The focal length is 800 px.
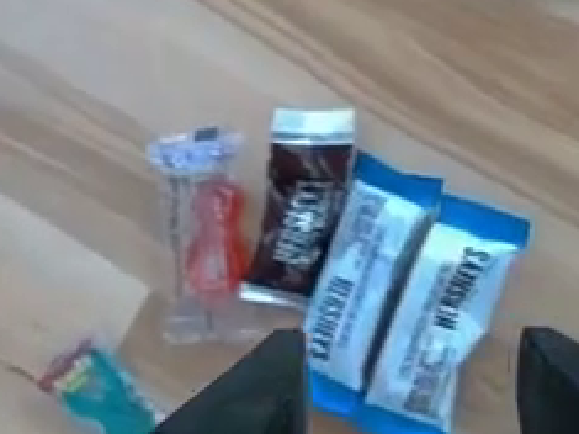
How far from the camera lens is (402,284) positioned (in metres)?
0.278

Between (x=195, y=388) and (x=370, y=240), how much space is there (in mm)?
91

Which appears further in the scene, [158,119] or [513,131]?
[158,119]

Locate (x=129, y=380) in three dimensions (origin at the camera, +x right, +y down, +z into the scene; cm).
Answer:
(-6.1, 6.3, 31.3)

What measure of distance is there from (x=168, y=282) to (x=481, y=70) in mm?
144

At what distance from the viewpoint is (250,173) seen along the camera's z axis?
0.309 metres

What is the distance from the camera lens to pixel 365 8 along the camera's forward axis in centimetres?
30.3

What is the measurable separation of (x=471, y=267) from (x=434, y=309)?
0.063ft

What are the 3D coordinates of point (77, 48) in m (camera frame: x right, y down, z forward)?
(-0.085, -0.068, 0.329)

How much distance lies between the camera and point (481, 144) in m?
0.291

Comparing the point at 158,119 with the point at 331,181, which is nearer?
the point at 331,181

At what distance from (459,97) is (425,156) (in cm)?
2.5

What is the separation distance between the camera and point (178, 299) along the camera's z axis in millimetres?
313

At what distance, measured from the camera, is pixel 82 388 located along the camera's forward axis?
31.1 cm

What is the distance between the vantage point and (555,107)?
28.5 centimetres

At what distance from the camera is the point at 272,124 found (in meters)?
0.309

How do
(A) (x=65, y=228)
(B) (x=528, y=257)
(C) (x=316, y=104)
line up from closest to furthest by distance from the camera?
(B) (x=528, y=257), (C) (x=316, y=104), (A) (x=65, y=228)

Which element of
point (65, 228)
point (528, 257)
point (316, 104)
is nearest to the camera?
point (528, 257)

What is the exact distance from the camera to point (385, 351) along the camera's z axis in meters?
0.274

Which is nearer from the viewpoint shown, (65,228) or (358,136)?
(358,136)

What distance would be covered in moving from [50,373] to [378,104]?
162mm

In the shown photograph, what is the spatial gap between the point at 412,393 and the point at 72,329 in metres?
0.139

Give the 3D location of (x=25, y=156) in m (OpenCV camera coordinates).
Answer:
(-0.106, -0.024, 0.332)
